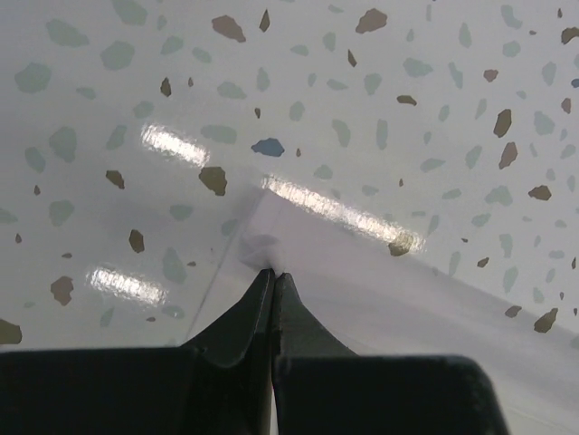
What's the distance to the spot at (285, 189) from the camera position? It's roughly 222 mm from the lens.
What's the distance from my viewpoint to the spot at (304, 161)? Its depth is about 222 mm.
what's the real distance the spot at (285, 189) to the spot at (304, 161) 21 mm or so.
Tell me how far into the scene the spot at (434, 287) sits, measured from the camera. 249 mm from the camera.
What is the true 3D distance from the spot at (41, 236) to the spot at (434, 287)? The distance is about 252 mm.
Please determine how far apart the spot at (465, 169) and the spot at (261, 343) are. It comes to 217 mm.
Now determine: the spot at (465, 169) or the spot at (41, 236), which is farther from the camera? Looks like the spot at (465, 169).
